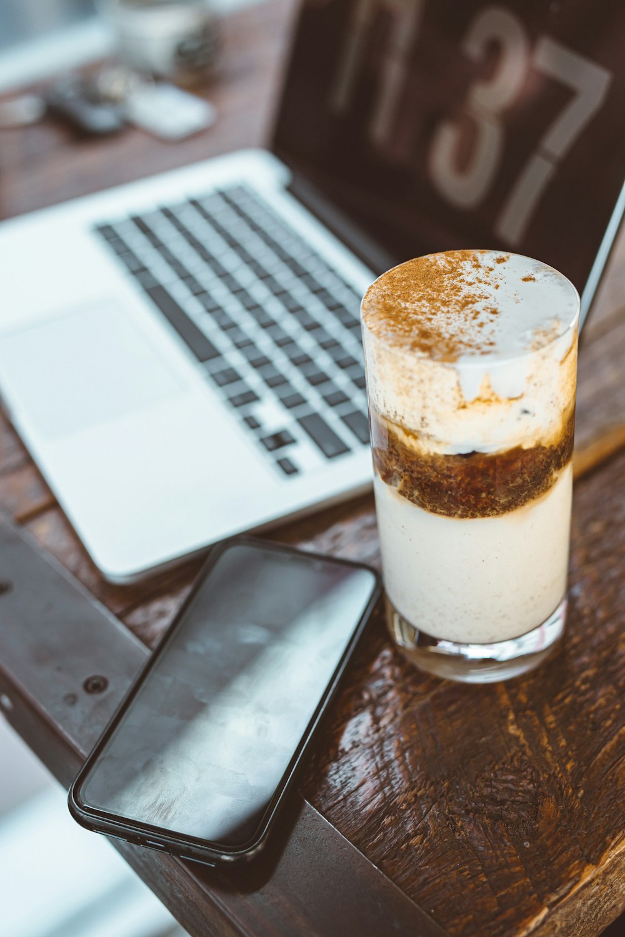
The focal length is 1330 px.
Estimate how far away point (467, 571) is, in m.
0.411
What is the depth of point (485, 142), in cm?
56.6
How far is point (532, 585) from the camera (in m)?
0.421
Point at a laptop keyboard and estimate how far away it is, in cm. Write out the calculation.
Pixel: (256, 320)
Opposite edges: (169, 207), (357, 449)
Span in the image = √((357 − 169)² + (449 − 207)²) = 306 px
True span ≈ 14.1 cm
Distance from the camera = focal length × true span ÷ span in the image = 1330 × 14.1 ÷ 306 = 61.3 cm
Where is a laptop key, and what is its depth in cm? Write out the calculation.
Pixel: (183, 324)
Opposite edges: (150, 287), (212, 359)
Span in the image = √((212 − 150)² + (359 − 287)²) = 95 px
True span ≈ 4.4 cm
Distance from the camera = focal length × true span ÷ span in the image = 1330 × 4.4 ÷ 95 = 61.6 cm
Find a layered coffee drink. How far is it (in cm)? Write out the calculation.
Pixel: (474, 456)
Opposite edges: (467, 250), (478, 678)
Span in the image = √((478 − 467)² + (678 − 250)²) = 428 px
True span ≈ 12.6 cm
Distance from the camera = focal length × true span ÷ span in the image = 1330 × 12.6 ÷ 428 = 39.2 cm
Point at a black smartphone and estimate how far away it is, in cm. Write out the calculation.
Pixel: (227, 703)
Opposite edges: (134, 841), (325, 556)
Span in the image = √((325 − 134)² + (841 − 556)²) = 343 px
True span ≈ 11.1 cm
Distance from the camera = focal length × true span ÷ span in the image = 1330 × 11.1 ÷ 343 = 43.0 cm
